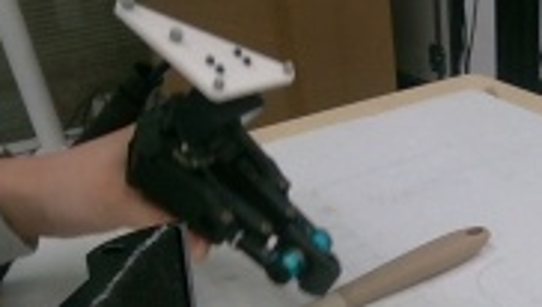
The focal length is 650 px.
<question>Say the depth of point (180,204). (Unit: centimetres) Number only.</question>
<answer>36.2</answer>
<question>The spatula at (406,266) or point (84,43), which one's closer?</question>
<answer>spatula at (406,266)</answer>
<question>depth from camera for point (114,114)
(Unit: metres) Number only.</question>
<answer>0.430</answer>
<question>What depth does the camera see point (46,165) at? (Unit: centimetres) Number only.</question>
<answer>40.7</answer>
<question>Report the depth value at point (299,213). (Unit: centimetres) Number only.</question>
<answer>37.8</answer>
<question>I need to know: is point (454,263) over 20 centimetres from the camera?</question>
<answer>Yes</answer>
